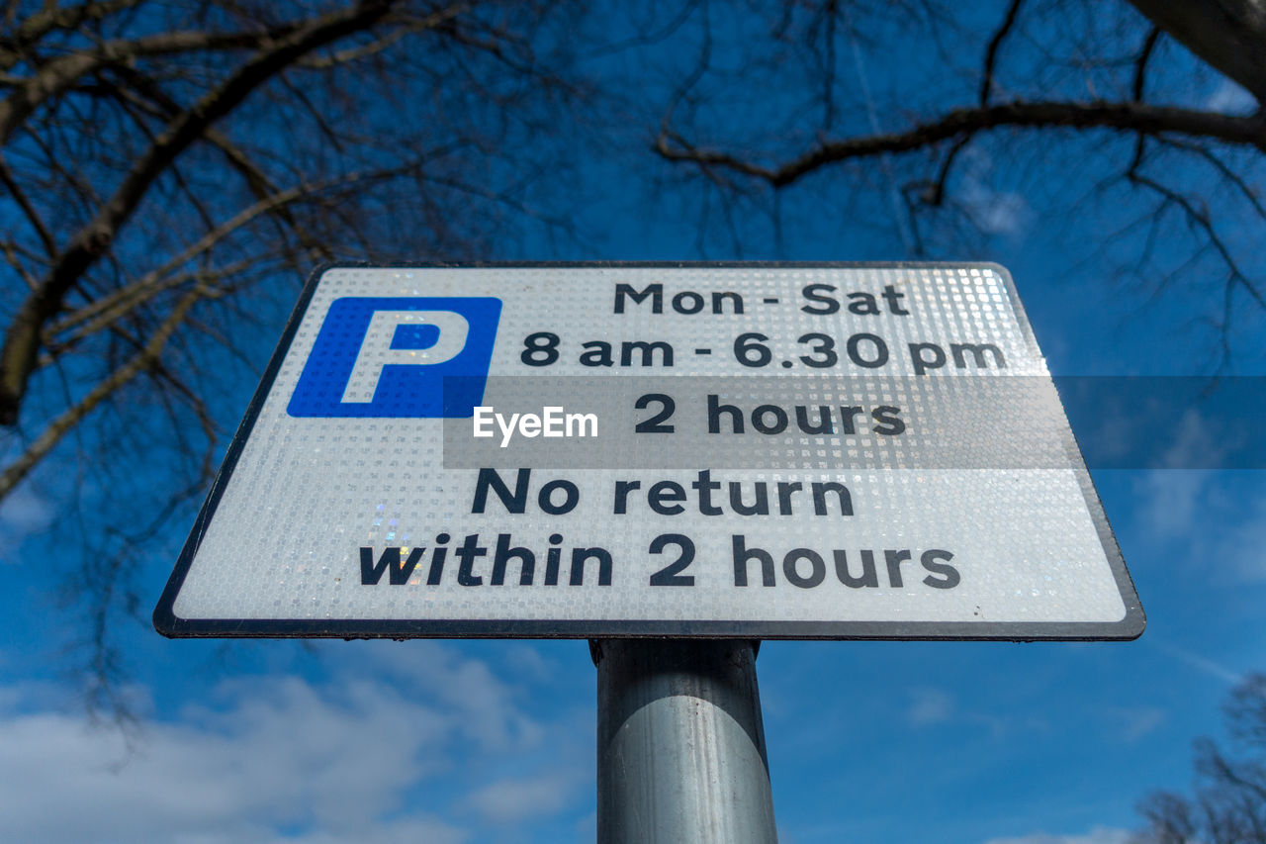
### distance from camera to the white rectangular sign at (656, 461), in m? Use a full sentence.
From the viewpoint of this photo, the white rectangular sign at (656, 461) is 0.444 metres away.

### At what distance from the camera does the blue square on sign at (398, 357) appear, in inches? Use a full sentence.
In this image, the depth of the blue square on sign at (398, 357) is roughly 19.7 inches.

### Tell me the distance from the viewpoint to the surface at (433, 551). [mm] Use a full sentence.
The surface at (433, 551) sits 414 millimetres from the camera.

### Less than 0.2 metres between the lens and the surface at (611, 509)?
no

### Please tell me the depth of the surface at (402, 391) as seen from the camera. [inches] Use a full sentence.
The distance from the camera to the surface at (402, 391) is 19.0 inches.

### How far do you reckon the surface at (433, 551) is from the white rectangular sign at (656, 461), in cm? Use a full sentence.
The segment joining the surface at (433, 551) and the white rectangular sign at (656, 461) has a length of 11.7 centimetres.

